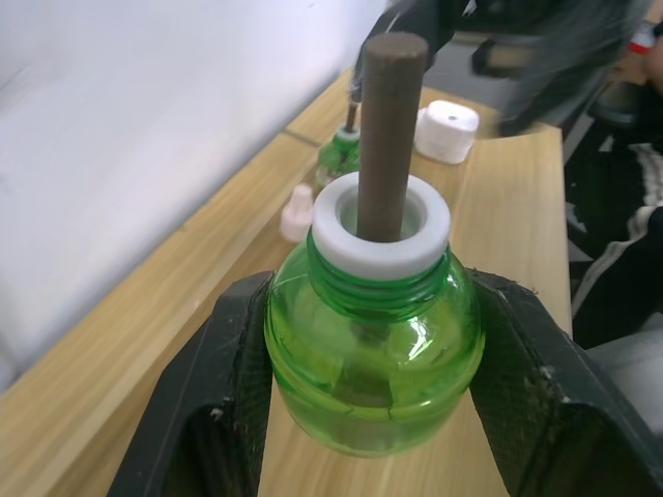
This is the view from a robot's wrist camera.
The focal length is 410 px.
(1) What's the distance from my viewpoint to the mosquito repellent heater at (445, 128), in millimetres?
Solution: about 395 millimetres
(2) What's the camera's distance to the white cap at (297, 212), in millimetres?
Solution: about 298 millimetres
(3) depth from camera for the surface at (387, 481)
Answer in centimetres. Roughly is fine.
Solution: about 19 centimetres
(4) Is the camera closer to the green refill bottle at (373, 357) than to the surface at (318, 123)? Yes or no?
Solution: yes
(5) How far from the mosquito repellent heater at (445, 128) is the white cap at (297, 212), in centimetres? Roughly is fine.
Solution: about 19 centimetres
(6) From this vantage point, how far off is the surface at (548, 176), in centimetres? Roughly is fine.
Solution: about 43 centimetres
